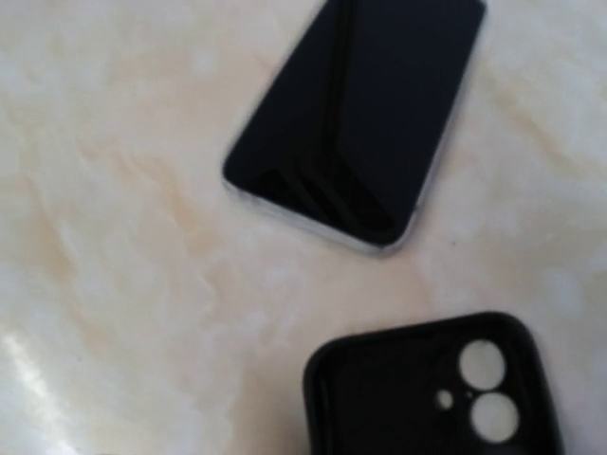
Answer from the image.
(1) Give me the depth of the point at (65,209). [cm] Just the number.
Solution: 18
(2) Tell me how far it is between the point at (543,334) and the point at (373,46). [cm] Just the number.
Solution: 13
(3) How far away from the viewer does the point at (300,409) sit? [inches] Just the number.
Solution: 6
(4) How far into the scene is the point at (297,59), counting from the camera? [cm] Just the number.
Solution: 19
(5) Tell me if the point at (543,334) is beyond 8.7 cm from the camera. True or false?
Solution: true
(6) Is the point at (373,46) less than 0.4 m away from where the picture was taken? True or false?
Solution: true
